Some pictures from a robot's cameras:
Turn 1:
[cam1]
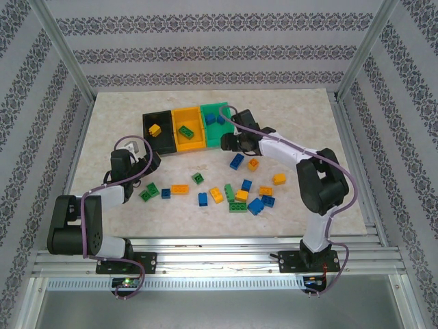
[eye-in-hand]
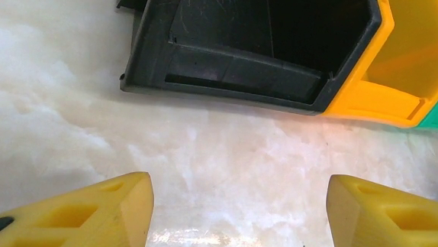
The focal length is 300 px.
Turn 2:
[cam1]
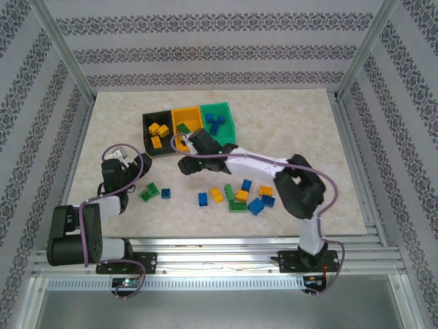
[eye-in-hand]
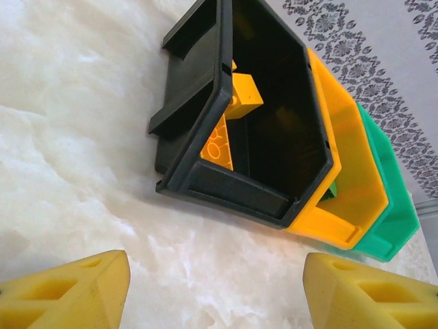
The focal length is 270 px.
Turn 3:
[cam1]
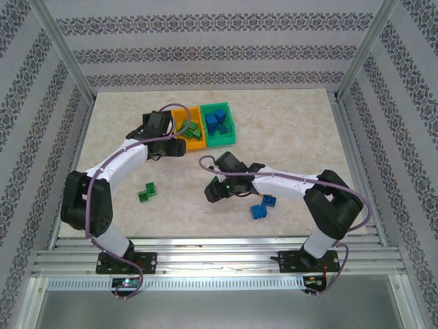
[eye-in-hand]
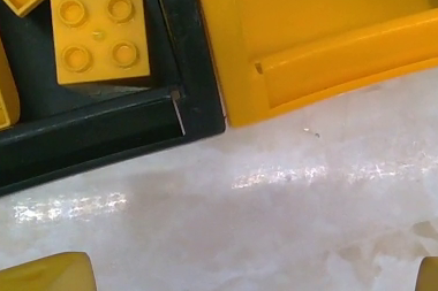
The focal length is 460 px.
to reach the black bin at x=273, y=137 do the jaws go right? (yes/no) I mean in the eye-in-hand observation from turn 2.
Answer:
Yes.
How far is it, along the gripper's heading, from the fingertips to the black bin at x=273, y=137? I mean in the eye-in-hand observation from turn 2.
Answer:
Something like 17.0 cm.
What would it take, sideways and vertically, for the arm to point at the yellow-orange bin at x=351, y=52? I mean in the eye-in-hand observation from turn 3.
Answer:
Needs 3.5 cm right and 2.0 cm up to point at the yellow-orange bin at x=351, y=52.
